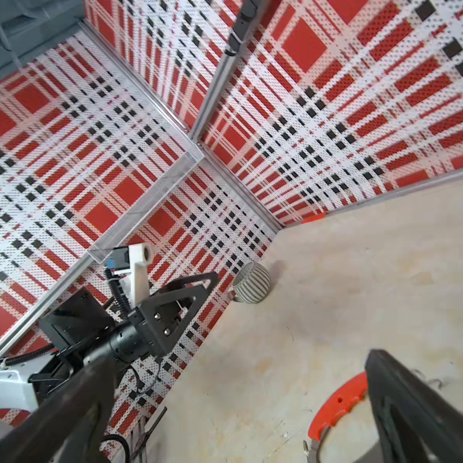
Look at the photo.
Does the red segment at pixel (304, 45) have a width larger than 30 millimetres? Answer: yes
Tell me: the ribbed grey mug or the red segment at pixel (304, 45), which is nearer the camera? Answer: the red segment
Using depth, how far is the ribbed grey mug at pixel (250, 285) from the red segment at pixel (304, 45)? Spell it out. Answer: five hundred seven millimetres
